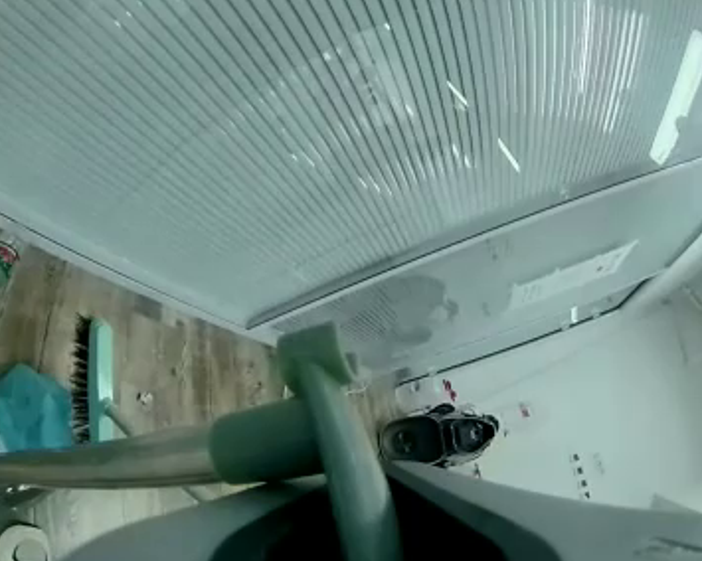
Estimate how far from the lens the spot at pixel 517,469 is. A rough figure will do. Roughly 221 cm.
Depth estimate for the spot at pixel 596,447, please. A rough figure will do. Its depth is about 204 cm.
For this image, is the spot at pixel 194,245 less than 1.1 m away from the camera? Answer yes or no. yes
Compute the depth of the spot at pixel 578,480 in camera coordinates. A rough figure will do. Looks like 197 cm.
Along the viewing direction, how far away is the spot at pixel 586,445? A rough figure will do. Estimated at 208 cm.
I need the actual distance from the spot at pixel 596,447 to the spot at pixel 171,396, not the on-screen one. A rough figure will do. I'd say 336 cm.
